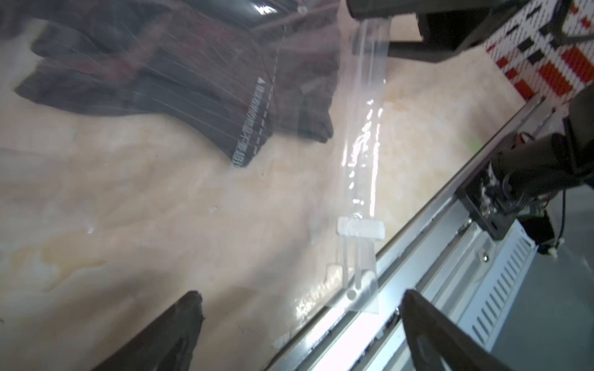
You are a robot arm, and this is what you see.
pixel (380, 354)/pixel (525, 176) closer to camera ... Pixel (380, 354).
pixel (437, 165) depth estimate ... 0.267 metres.
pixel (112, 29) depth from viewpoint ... 0.146 metres.
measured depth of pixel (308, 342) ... 0.155 metres.
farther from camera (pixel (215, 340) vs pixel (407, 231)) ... Pixel (407, 231).
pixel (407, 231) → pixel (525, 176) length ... 0.186 metres.
